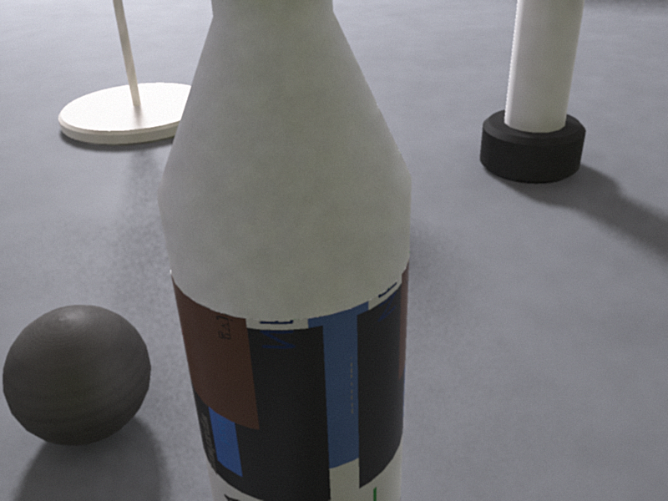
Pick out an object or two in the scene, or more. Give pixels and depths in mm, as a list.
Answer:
- ball (76, 375): 243 mm

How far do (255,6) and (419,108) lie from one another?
51.0 cm

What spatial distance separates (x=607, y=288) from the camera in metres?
0.36

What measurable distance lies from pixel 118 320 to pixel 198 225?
0.466ft

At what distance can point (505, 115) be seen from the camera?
0.48m

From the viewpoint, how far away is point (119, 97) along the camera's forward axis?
634 millimetres

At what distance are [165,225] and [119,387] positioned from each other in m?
0.12

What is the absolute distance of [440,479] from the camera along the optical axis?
0.25 metres

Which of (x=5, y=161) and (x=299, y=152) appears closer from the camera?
(x=299, y=152)

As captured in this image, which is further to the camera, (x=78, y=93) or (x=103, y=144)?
(x=78, y=93)

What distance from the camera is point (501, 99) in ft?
2.10

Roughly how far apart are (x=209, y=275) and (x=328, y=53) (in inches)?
2.14

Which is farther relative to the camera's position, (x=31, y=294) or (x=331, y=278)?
(x=31, y=294)

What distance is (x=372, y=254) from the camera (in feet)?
0.48

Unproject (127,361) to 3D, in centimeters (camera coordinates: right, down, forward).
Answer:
(-8.1, 4.4, 25.6)

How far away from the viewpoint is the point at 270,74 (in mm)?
132

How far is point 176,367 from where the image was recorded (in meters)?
0.31

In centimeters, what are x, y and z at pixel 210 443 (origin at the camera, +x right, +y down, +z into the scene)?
(-3.5, 5.4, 18.3)
